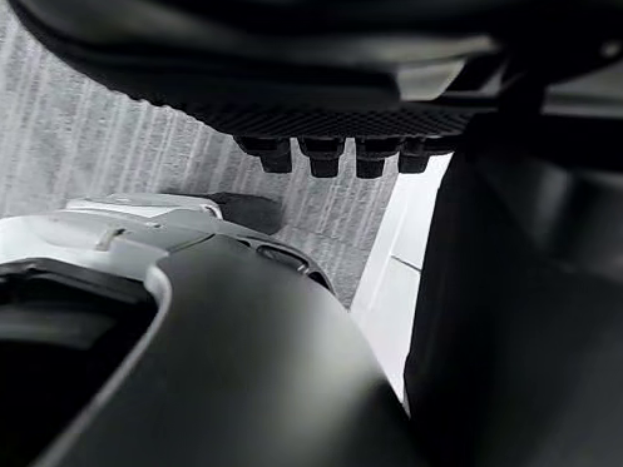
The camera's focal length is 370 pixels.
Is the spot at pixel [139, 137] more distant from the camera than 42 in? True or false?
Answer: False.
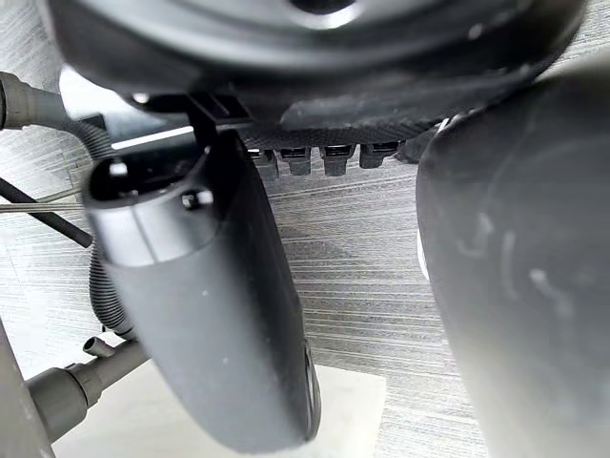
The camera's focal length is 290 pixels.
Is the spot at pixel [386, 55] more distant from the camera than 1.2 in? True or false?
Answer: True.
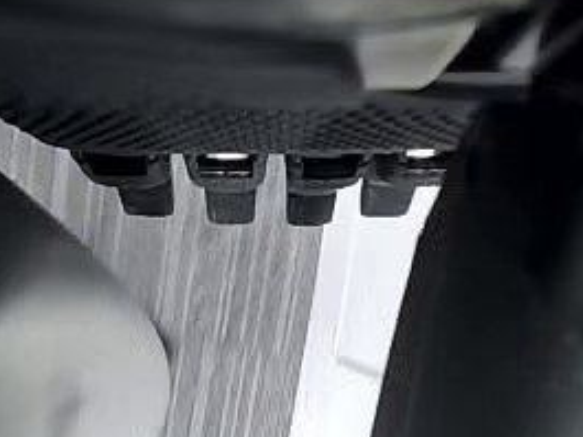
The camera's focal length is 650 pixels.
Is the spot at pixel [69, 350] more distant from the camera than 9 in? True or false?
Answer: False.
